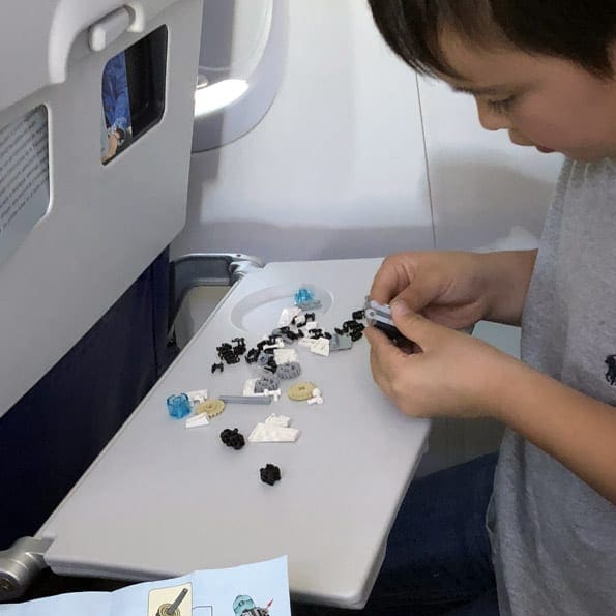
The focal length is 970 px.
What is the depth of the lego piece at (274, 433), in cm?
71.0
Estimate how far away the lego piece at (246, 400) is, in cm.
76.0
